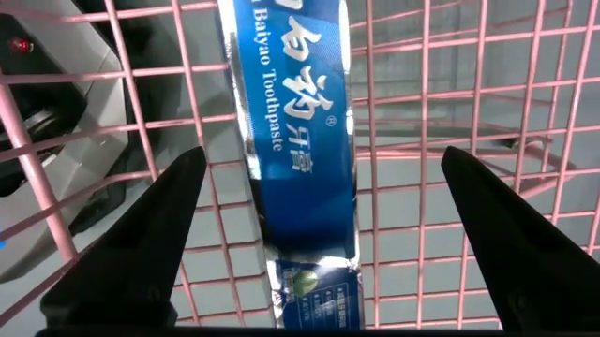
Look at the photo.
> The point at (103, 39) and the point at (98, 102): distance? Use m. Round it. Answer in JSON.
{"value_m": 0.10}
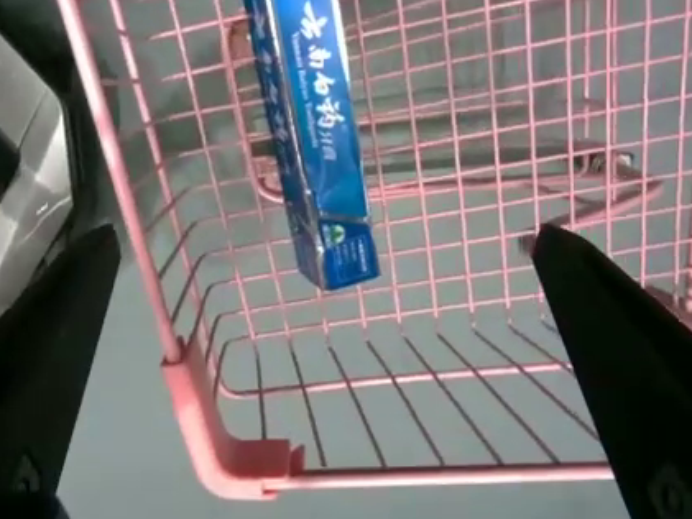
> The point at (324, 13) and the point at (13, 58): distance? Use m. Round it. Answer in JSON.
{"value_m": 0.54}
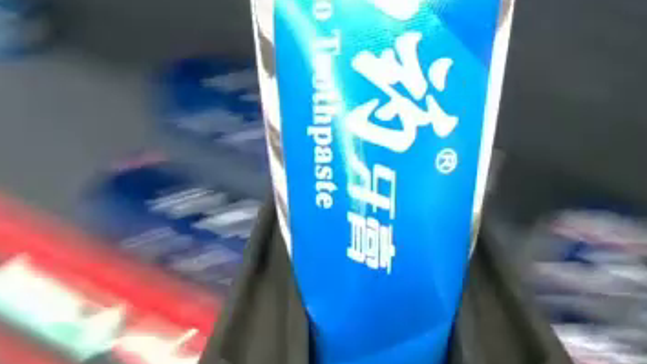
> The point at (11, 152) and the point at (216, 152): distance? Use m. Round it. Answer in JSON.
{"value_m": 0.15}
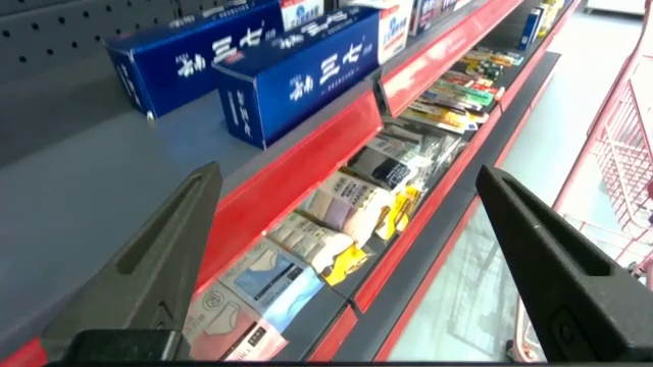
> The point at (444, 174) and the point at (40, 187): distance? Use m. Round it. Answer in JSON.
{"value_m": 0.78}
